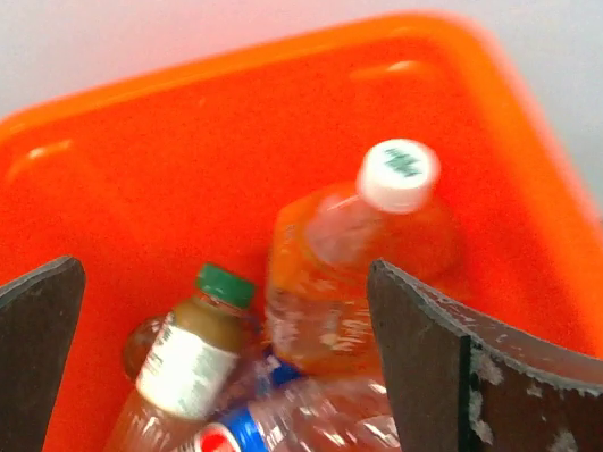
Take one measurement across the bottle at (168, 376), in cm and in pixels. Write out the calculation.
Actual size ≈ 4.2 cm
Edges: (143, 364), (215, 400)
Size in the image = √((215 - 143)² + (400 - 364)²) = 80 px
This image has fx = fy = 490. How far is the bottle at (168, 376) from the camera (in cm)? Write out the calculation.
Depth = focal length · actual size / size in the image = 490 · 4.2 / 80 = 25.7 cm
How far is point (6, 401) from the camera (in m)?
0.102
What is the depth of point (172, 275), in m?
0.414
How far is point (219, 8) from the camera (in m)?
0.339
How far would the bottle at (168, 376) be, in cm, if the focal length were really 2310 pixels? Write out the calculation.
Depth = focal length · actual size / size in the image = 2310 · 4.2 / 80 = 121.3 cm
